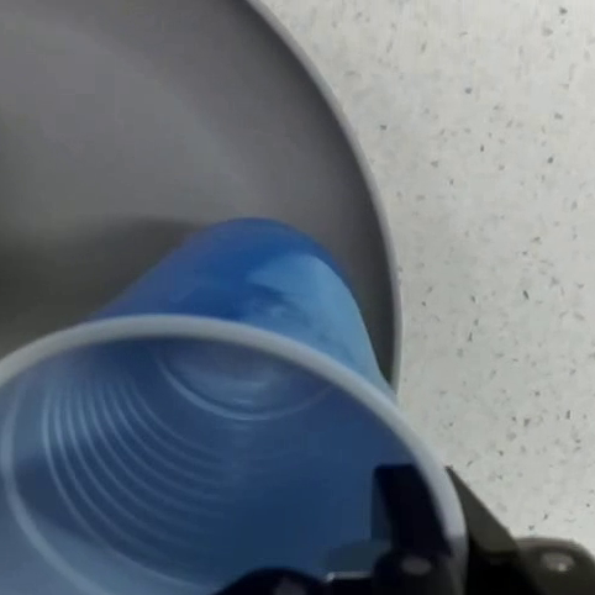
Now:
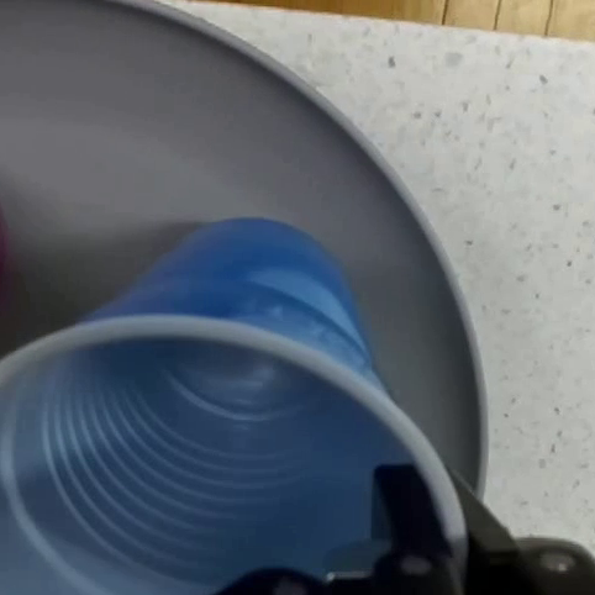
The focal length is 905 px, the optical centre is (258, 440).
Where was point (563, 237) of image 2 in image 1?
[479, 117]
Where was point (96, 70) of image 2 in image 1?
out of view
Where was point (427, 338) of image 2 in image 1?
[347, 220]
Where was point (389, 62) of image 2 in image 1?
out of view
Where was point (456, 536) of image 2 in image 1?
on the gripper
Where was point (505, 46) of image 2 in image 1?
out of view
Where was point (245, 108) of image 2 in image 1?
out of view
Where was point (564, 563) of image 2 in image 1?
on the gripper
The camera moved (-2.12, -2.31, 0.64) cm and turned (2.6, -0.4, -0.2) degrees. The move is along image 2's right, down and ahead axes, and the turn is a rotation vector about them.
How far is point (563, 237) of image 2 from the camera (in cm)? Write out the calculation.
In image 1: (479, 117)
Lens distortion: small
With the camera's turn undone = (479, 117) rotated by (-2.6, 0.4, 0.2) degrees = (483, 163)
Shift in x = 483 - 563 = -80 px
Pixels from centre = 483 - 258 = 225 px
Depth = (focal length × move right - pixels from centre × move ahead) / shift = (905 × (-2.12) - 225 × 0.64) / (-80) = (-1918.6 - 144) / (-80) = -2062.6 / (-80) = 25.8 cm
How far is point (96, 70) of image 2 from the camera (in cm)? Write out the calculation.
In image 1: out of view, so can't triangulate
Estimated depth ≈ 24.5 cm
